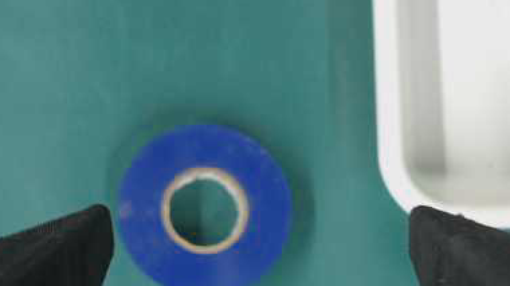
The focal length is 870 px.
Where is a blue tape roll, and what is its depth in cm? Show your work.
Location: (188, 152)
Edges: (118, 210), (290, 210)
Span in pixels = 290 - 118 = 172 px
True span ~ 7.3 cm
Distance = focal length * true span / span in pixels = 870 * 7.3 / 172 = 36.9 cm
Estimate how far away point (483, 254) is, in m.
0.120
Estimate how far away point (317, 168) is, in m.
0.395
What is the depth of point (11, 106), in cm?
38.0
